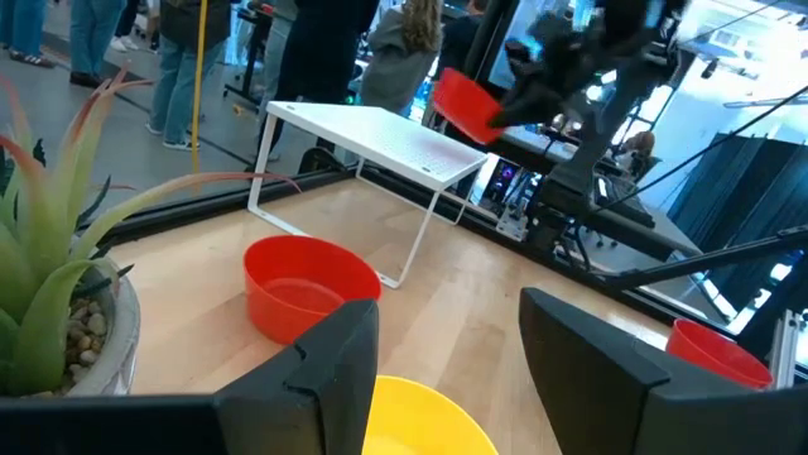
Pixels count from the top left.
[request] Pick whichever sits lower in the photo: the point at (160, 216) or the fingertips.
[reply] the fingertips
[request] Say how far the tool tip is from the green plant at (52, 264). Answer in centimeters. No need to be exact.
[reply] 17cm
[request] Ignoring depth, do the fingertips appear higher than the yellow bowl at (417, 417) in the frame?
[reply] yes
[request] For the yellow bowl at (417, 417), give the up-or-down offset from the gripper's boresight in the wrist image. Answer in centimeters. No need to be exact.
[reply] 15cm down
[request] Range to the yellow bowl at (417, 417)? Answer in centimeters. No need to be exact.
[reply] 27cm
